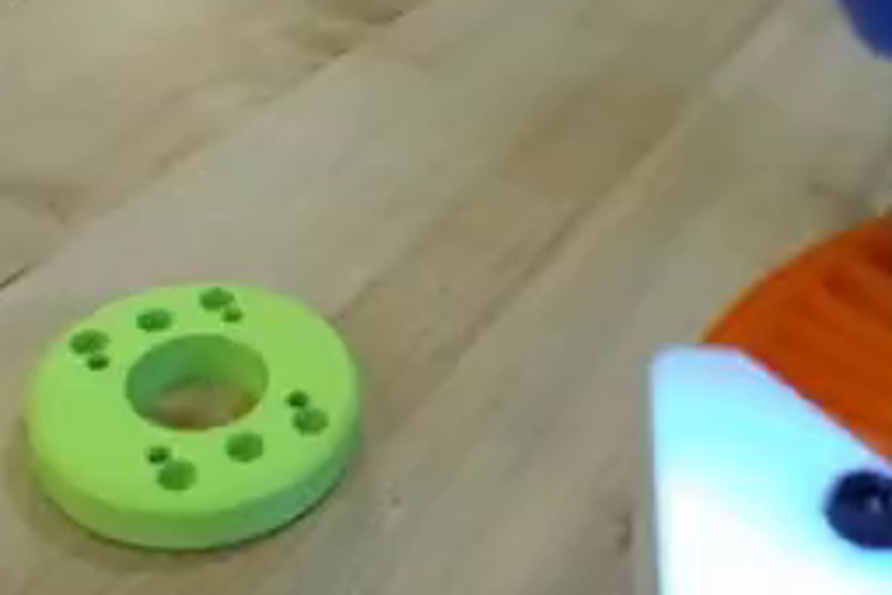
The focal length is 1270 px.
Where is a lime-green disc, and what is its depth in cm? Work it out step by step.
Location: (190, 404)
Edges: (26, 416), (358, 416)
Apparent size = 358 − 26 = 332 px
Real size ≈ 8.7 cm
Distance = focal length × real size ÷ apparent size = 1270 × 8.7 ÷ 332 = 33.3 cm
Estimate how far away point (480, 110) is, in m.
0.530
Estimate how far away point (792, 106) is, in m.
0.571
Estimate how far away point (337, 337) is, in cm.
38.0
